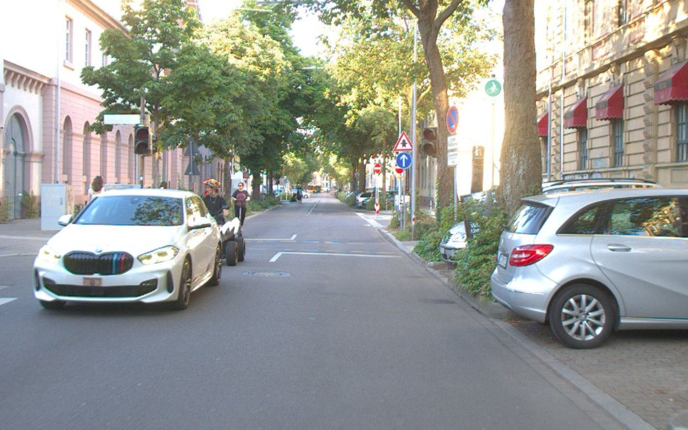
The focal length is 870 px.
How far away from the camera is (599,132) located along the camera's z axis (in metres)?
27.5

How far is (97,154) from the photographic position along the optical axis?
141 ft

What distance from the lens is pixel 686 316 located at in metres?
8.78

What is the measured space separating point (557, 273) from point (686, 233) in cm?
138

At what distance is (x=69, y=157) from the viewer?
3889 cm

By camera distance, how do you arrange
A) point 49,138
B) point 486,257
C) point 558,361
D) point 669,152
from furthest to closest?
point 49,138, point 669,152, point 486,257, point 558,361

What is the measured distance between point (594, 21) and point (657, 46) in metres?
6.17

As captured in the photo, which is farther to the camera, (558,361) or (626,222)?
(626,222)

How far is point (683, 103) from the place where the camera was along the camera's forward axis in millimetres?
21367

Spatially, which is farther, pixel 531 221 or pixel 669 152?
pixel 669 152

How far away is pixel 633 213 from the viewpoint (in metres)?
8.92

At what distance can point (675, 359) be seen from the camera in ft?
26.6

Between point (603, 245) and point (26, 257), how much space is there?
45.3 feet

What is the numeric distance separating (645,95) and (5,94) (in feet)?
72.2

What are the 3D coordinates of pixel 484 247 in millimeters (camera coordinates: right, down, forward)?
(2041, 453, 12590)

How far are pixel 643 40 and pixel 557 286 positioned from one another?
15.9 metres

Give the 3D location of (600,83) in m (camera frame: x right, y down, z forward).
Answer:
(8.16, -3.99, 27.48)

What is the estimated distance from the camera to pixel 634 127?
2455 cm

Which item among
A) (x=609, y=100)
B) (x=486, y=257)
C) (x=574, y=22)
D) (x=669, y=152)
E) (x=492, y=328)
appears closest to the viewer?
(x=492, y=328)

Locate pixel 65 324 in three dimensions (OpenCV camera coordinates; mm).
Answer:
(-3116, 1172, 9814)

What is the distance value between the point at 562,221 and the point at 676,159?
1418 cm

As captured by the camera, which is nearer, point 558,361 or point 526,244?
point 558,361

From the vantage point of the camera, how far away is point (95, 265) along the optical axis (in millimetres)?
10500
